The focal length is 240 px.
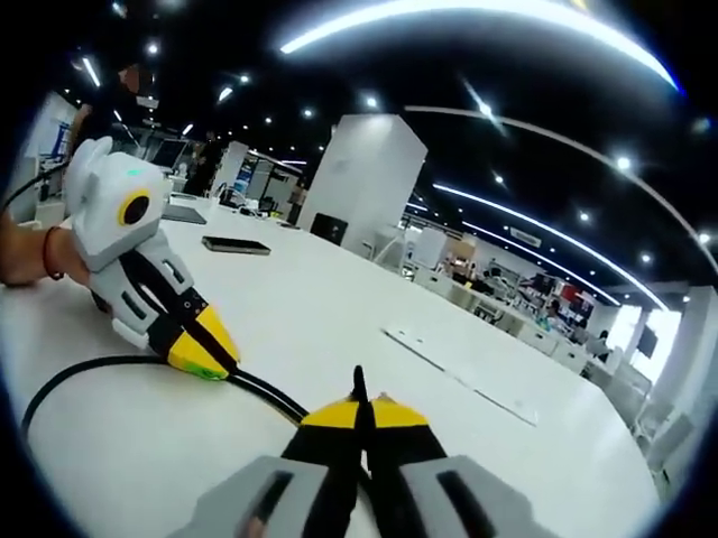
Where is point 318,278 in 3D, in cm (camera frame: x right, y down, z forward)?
(-9.6, -1.6, 51.3)

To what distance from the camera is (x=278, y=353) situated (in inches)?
8.50

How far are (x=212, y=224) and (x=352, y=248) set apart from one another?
7.367ft

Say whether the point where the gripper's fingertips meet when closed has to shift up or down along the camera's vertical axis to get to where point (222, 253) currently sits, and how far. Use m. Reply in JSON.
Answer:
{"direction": "up", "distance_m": 0.120}

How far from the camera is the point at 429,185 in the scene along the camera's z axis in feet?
15.40

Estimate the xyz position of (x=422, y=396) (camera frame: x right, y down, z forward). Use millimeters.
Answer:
(66, 121, 234)

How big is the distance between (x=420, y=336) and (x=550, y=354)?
6.380 ft

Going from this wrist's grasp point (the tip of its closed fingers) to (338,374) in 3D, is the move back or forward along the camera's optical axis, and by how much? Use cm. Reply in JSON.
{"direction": "forward", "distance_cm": 9.4}

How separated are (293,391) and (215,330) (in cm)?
7.9

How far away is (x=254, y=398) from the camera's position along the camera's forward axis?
0.15 meters

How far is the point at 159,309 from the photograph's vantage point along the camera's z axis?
0.12 meters

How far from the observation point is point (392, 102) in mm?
2409

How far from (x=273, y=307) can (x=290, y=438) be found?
20.2 cm

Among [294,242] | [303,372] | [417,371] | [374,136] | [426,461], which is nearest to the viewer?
[426,461]

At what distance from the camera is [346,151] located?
9.162 ft

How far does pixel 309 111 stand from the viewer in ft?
10.47

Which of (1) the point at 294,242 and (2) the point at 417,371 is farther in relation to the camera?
(1) the point at 294,242

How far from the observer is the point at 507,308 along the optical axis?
1.97m

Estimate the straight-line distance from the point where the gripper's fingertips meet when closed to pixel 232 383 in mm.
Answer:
115

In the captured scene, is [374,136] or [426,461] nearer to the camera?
[426,461]

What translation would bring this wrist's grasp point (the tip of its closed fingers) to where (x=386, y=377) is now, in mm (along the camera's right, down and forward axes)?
(16, 46, 120)

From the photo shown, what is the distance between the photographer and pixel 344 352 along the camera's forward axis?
0.27 m

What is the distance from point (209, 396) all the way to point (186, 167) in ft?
20.50

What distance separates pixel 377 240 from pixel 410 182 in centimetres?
117.4

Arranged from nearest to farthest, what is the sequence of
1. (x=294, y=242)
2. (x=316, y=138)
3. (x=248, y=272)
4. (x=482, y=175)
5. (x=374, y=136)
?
(x=248, y=272) → (x=294, y=242) → (x=374, y=136) → (x=482, y=175) → (x=316, y=138)

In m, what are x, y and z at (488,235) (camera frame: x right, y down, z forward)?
(3.048, -1.205, 5.024)

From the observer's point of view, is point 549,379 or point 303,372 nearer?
point 303,372
